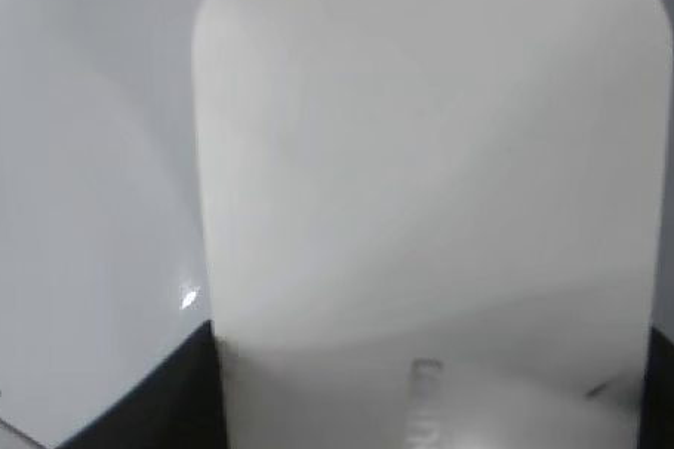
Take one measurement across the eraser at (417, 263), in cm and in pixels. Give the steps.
Real size ~ 6.2 cm
Endpoints: (208, 263), (656, 263)
Size in the image = 656 - 208 = 448 px
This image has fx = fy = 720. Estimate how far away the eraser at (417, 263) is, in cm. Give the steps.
Depth = focal length * real size / size in the image = 720 * 6.2 / 448 = 10.0 cm
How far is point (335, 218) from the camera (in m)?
0.100
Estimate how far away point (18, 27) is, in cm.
12.7
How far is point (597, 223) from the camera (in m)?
0.097
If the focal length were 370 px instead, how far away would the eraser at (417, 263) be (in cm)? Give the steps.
Depth = focal length * real size / size in the image = 370 * 6.2 / 448 = 5.1 cm
